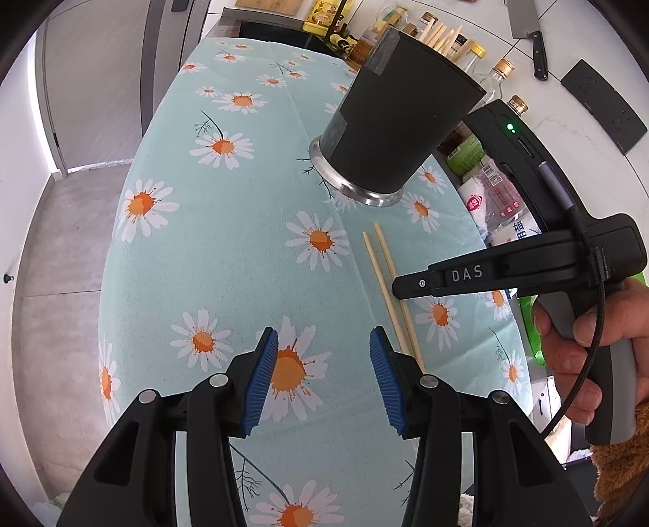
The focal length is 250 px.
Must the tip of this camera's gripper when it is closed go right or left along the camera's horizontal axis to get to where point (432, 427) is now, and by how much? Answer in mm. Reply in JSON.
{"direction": "right", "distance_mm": 29}

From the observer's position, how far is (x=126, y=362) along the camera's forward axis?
0.347 ft

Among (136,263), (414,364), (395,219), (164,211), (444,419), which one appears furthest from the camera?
(395,219)

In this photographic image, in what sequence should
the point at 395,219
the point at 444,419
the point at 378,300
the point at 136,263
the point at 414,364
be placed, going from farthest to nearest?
the point at 395,219 > the point at 378,300 > the point at 136,263 > the point at 414,364 > the point at 444,419

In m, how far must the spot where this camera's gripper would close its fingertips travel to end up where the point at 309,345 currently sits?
0.033

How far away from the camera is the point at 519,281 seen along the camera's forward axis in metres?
0.081

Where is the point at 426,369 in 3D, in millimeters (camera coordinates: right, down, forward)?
(83, 82, 187)

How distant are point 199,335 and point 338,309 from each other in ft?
0.318

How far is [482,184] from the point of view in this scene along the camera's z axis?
31.7 centimetres

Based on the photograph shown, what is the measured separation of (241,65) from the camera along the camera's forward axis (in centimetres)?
30.5

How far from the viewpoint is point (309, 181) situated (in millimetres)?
227

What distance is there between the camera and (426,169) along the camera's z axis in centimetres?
34.6

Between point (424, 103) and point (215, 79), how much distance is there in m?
0.299

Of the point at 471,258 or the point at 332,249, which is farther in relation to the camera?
the point at 332,249

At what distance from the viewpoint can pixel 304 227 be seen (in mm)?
199

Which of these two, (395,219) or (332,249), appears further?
(395,219)

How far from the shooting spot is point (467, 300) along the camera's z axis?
0.248m

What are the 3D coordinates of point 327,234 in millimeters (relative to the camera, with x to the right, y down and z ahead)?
(1, -31, 206)

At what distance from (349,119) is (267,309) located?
0.174m

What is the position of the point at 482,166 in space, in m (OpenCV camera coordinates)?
(0.253, -0.170, 0.325)

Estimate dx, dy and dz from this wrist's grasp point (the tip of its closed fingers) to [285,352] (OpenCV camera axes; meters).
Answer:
(-0.025, 0.016, 0.020)

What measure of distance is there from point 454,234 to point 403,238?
0.334ft

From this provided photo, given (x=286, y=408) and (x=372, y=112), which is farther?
(x=372, y=112)

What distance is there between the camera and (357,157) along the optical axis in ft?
0.694

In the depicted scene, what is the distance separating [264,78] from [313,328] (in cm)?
38.0

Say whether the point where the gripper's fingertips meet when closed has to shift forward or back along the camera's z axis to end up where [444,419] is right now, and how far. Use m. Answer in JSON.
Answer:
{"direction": "back", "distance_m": 0.074}

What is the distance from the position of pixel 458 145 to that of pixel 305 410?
0.507 meters
